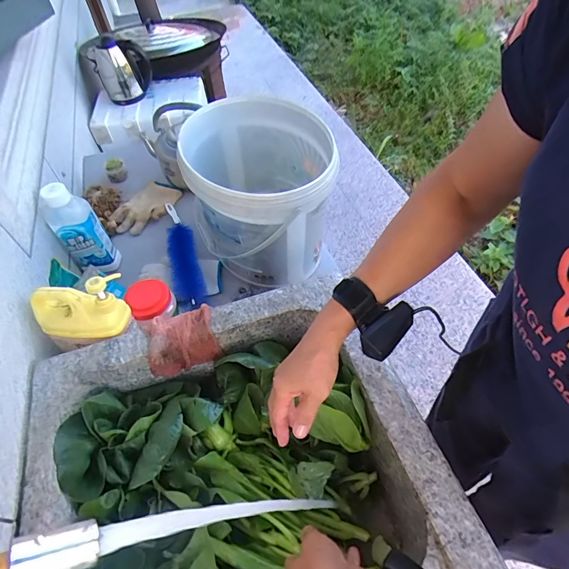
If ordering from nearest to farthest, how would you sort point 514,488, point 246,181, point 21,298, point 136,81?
point 514,488 < point 21,298 < point 246,181 < point 136,81

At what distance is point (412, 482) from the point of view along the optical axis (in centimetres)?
47.2

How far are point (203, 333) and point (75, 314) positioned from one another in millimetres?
207

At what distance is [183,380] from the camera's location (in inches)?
26.57

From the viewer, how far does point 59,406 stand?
0.560 meters

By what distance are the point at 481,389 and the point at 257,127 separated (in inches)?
29.92

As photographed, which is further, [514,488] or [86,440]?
[86,440]

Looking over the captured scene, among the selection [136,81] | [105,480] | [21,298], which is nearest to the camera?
[105,480]

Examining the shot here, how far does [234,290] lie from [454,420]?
1.716 feet

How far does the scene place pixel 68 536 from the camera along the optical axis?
0.219m

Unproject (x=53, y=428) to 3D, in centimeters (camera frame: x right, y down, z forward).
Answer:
(-33.3, 20.7, 54.0)

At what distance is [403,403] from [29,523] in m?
0.505

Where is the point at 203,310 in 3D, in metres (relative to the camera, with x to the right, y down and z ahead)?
(-0.139, 0.044, 0.643)

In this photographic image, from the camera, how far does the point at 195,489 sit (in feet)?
1.814

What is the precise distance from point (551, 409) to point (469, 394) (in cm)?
24.5

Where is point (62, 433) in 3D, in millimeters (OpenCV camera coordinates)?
(-324, 218, 548)

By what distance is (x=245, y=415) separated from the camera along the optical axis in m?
0.612

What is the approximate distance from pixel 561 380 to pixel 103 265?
2.940 ft

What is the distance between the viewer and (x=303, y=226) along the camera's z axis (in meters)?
0.715

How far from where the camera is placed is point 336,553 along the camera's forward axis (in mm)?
382

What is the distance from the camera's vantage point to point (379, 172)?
211.7cm

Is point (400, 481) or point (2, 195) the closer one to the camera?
point (400, 481)
